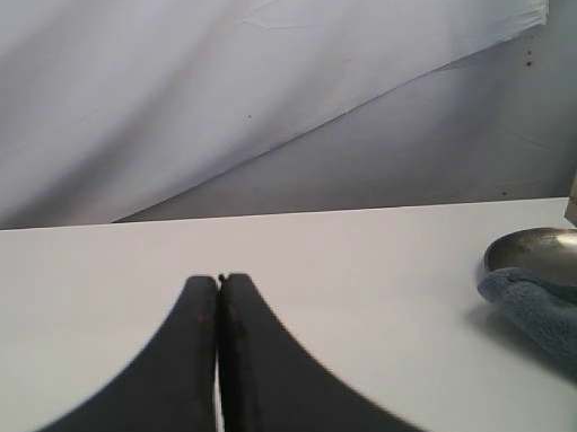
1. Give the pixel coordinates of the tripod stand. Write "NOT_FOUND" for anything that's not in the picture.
NOT_FOUND
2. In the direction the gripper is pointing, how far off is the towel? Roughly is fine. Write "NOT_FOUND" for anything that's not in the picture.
~195mm.
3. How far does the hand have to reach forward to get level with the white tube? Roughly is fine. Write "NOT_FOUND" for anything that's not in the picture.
NOT_FOUND
